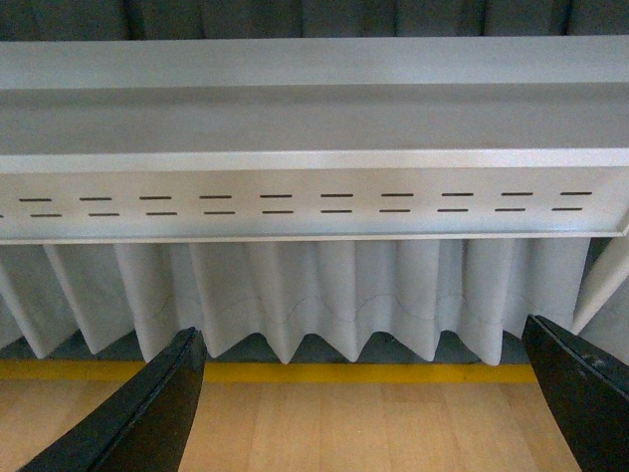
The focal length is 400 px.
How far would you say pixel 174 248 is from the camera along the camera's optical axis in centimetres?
72.4

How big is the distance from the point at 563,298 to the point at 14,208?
3.053ft

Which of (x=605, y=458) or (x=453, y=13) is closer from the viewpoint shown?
(x=605, y=458)

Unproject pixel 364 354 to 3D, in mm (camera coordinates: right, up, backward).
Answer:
(98, -232, -768)

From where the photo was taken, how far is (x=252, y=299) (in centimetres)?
76.8

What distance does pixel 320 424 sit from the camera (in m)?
0.702

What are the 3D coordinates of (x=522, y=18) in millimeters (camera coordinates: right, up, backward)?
(263, 275, -500)

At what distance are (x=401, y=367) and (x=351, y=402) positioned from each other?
0.384 ft

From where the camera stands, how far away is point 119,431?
6.5cm

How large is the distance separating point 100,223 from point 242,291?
0.277 meters

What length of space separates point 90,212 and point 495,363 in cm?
73.0

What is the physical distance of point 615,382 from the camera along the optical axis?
72 mm

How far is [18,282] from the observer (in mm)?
753

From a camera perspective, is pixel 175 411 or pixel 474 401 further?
pixel 474 401

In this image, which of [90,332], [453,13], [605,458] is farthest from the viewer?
[90,332]

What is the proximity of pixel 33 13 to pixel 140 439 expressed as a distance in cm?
64.0

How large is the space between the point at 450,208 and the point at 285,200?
0.884ft

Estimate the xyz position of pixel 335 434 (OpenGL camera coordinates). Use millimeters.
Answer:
(38, -348, -686)

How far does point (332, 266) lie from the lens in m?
0.708

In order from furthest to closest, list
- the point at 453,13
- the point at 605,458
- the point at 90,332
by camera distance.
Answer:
the point at 90,332 > the point at 453,13 > the point at 605,458

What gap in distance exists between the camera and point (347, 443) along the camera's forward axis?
67.3 cm

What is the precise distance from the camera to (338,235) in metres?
0.650

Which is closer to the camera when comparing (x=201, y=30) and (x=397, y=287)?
(x=201, y=30)
